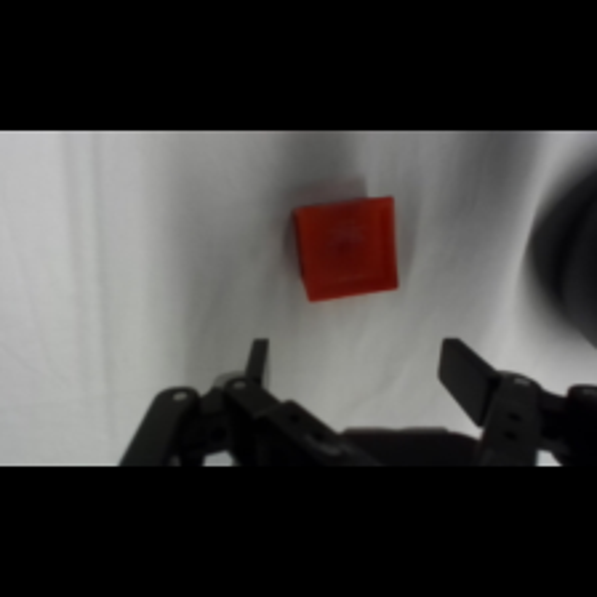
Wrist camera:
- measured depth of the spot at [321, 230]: 18 cm.
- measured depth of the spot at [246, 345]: 25 cm.
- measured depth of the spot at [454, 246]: 24 cm.
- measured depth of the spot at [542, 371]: 27 cm.
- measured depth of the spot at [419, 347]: 26 cm.
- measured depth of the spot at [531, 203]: 23 cm.
